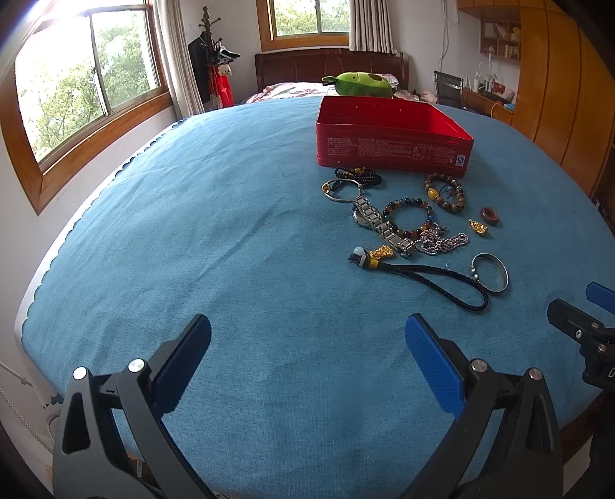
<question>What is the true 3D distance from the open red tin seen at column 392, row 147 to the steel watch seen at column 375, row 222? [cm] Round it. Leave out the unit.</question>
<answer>14</answer>
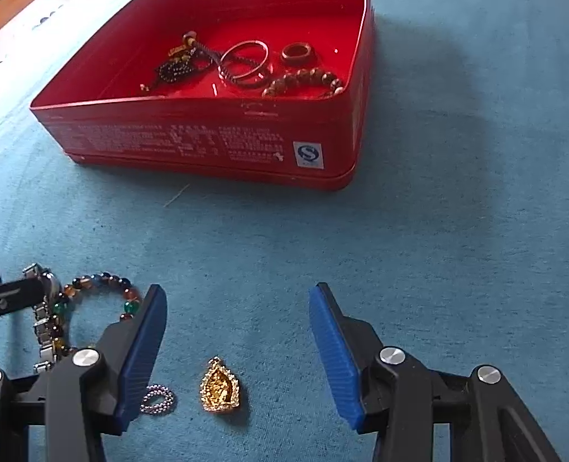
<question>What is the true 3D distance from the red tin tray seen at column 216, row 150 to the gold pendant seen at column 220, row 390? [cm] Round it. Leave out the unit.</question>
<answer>13</answer>
